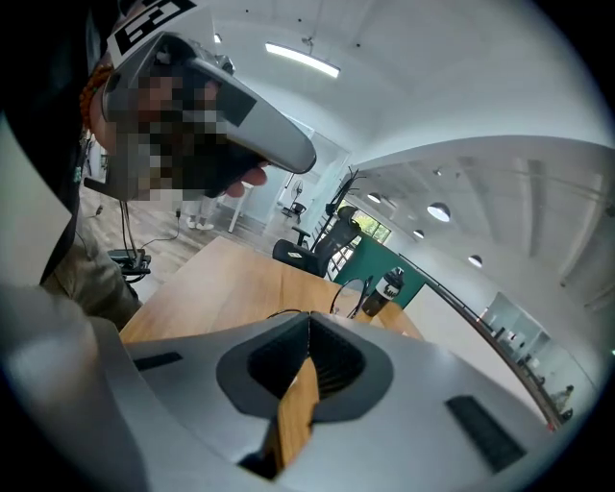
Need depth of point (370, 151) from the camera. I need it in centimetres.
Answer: 242 cm
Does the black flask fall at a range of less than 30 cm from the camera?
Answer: nope
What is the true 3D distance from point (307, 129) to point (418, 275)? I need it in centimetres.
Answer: 338 cm
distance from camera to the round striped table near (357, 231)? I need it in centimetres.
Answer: not in frame
